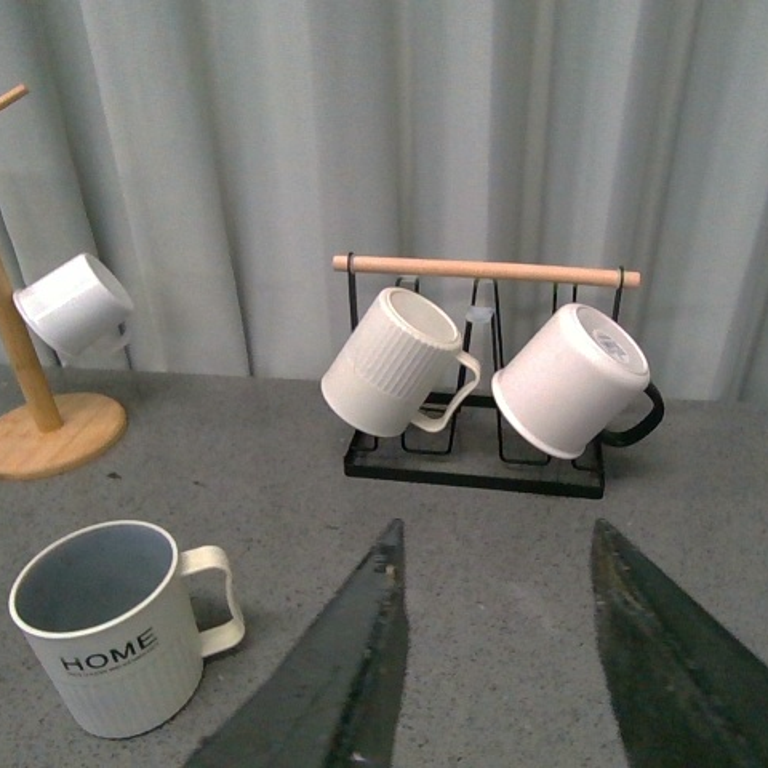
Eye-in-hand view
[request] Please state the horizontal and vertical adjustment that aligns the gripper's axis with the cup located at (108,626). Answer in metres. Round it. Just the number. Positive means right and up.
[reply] (-0.17, -0.18)
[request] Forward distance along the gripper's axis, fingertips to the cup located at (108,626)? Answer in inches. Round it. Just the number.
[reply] 5
